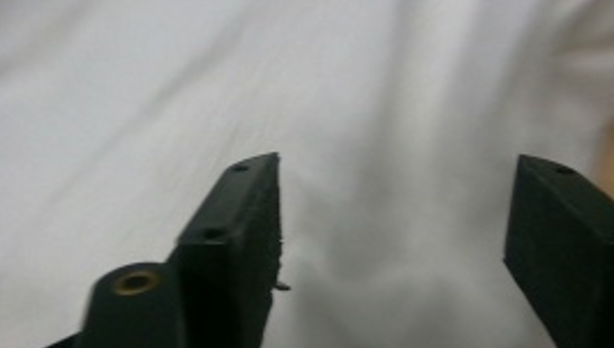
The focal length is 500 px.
* **the point at (x=349, y=289) depth value:** 167 millimetres
* **the point at (x=481, y=247) z-depth:** 168 millimetres
* **distance from camera to the point at (x=75, y=178):** 225 millimetres
* **the point at (x=377, y=284) z-depth:** 165 millimetres
* **the point at (x=208, y=21) to the point at (x=349, y=289) dist:** 179 millimetres
